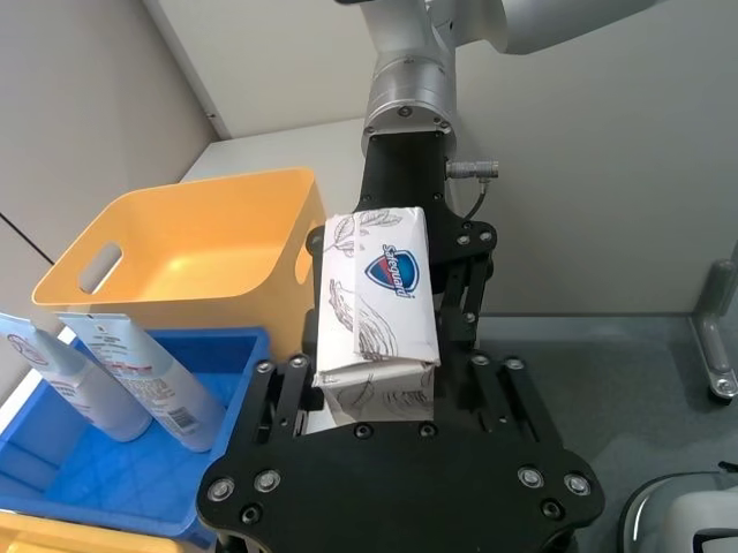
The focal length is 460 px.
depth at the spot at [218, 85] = 0.86 m.
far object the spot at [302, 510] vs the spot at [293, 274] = The spot at [293, 274].
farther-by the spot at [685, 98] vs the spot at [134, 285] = 0.18 m.
